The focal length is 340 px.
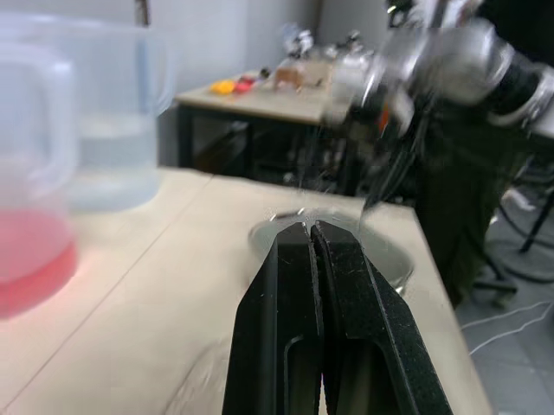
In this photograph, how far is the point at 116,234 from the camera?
47.7cm

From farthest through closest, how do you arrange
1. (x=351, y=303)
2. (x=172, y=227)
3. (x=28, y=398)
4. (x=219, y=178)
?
(x=219, y=178)
(x=172, y=227)
(x=28, y=398)
(x=351, y=303)

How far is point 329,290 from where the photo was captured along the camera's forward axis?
64mm

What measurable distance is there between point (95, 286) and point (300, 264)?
0.39m

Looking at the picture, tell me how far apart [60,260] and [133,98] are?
25.6cm

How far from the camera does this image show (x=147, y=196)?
0.57 m

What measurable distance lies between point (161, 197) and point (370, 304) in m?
0.57

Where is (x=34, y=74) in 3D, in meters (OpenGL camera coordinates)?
(-0.195, 0.107, -0.270)

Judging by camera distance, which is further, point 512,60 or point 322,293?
point 512,60

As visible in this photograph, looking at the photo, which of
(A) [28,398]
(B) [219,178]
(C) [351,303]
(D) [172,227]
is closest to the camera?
(C) [351,303]

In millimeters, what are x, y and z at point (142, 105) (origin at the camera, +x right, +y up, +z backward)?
(-206, 157, -520)

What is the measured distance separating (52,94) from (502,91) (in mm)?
401

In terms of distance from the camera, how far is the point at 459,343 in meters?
0.37

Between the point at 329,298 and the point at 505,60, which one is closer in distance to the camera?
the point at 329,298

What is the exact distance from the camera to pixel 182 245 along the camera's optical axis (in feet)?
1.54

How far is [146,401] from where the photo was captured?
0.895 ft

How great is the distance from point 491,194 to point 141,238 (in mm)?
906

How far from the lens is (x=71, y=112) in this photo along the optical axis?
0.29 m

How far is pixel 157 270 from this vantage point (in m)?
0.42

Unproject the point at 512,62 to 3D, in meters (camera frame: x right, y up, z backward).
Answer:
(0.217, 0.135, -0.310)

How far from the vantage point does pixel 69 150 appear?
0.31 m

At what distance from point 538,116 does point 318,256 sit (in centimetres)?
37.2
